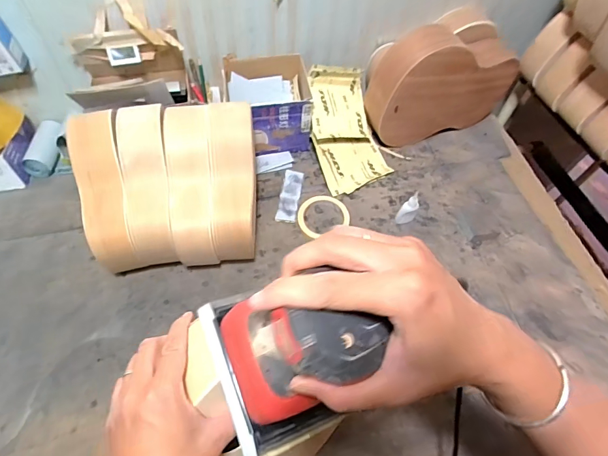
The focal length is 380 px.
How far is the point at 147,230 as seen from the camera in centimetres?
58.0

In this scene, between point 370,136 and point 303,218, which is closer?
point 303,218

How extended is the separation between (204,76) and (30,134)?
40.8cm

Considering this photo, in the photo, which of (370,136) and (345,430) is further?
(370,136)

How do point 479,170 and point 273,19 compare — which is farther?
point 479,170

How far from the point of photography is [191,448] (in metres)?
0.293

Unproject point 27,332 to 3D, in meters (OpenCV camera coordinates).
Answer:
(-0.472, 0.177, 0.621)

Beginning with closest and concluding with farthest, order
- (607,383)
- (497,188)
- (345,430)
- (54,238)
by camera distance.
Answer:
(345,430)
(607,383)
(54,238)
(497,188)

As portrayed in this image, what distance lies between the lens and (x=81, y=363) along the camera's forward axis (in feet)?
1.956

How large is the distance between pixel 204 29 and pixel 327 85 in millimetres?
274

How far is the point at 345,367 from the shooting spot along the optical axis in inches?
8.93

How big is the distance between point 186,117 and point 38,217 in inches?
16.35

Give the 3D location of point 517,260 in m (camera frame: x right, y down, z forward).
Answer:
(0.394, 0.060, 0.748)

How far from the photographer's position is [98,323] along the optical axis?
0.635 meters

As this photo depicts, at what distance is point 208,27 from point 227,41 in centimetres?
5.1

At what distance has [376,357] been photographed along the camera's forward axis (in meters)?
0.240

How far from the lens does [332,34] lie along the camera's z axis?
2.677ft

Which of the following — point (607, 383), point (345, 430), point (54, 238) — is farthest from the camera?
point (54, 238)

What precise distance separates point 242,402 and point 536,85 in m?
0.888

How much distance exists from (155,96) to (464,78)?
58.7cm

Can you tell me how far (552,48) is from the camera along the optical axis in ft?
2.626

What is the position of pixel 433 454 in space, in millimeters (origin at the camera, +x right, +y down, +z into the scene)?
(185, 328, 575)

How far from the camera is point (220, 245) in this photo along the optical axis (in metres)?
0.596
